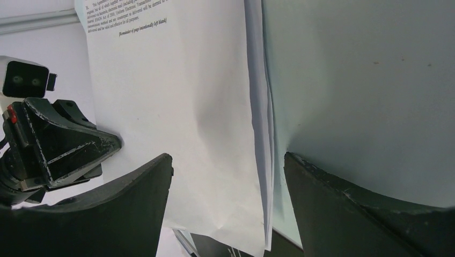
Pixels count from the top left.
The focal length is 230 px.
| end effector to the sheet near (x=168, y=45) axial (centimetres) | 8.9 |
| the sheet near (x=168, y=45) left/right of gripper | left |
